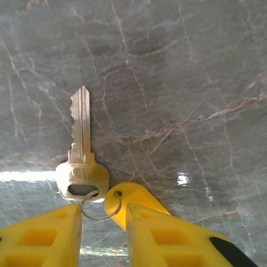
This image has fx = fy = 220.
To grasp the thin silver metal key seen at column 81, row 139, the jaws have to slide left.
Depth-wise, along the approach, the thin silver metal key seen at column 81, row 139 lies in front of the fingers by 16 millimetres.
